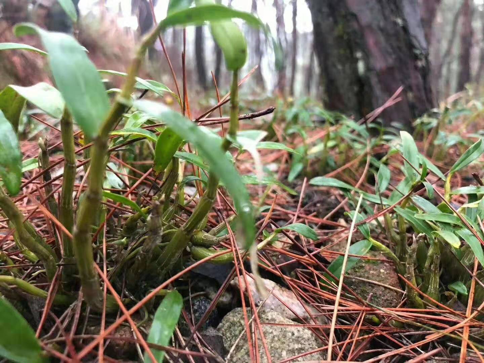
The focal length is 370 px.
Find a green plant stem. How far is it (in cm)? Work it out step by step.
Pixel: (97, 182)
Edge pixels: (86, 300), (161, 22)
Apparent size = sqrt((161 - 86)^2 + (300 - 22)^2) = 288 px
True size: about 10.3 cm
Distance = focal length * true size / apparent size = 370 * 10.3 / 288 = 13.2 cm
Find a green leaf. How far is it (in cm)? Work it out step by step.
Pixel: (211, 156)
Edge pixels: (142, 100), (254, 236)
Apparent size = sqrt((254 - 142)^2 + (236 - 100)^2) = 176 px
True size: about 5.5 cm
Distance = focal length * true size / apparent size = 370 * 5.5 / 176 = 11.6 cm
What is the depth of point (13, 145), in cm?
14.9
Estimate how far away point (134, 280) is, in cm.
18.5
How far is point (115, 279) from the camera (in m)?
0.188
